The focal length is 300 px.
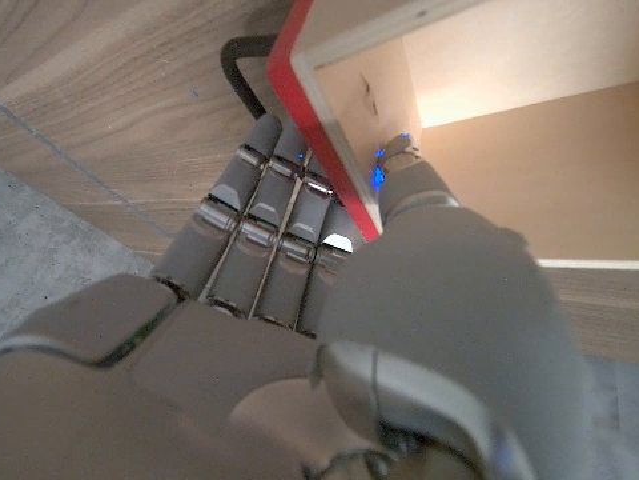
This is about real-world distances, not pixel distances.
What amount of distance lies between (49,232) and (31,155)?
0.198 metres

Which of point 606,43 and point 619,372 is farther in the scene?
point 619,372

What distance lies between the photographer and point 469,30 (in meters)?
0.150

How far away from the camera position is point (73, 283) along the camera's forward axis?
55.0 centimetres

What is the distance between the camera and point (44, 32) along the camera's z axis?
205 mm

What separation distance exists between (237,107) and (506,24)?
16.4 centimetres

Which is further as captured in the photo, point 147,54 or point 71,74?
point 71,74

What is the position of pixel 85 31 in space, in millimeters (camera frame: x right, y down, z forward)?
(-165, -136, 196)

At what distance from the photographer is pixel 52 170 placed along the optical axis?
0.399 metres

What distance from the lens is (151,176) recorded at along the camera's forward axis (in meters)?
0.343

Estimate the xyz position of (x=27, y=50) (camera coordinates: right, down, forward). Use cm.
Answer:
(-23.9, -14.3, 22.2)

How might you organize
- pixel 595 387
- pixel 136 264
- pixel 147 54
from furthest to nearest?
pixel 136 264 > pixel 595 387 > pixel 147 54

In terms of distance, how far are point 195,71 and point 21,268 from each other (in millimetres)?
546

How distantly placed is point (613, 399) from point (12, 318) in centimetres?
91.5

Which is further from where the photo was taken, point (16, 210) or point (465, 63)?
point (16, 210)

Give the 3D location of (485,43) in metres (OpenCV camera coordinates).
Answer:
(0.077, -0.086, 0.153)

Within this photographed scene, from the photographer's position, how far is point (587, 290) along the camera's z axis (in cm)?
31.0

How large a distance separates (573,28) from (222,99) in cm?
19.7

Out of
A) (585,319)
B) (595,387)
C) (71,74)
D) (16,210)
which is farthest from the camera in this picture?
(16,210)

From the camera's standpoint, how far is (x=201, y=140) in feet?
0.870

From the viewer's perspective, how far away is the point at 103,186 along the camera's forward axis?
40.1cm

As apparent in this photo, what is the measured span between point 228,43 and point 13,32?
0.191 metres

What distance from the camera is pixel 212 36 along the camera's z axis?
0.592ft
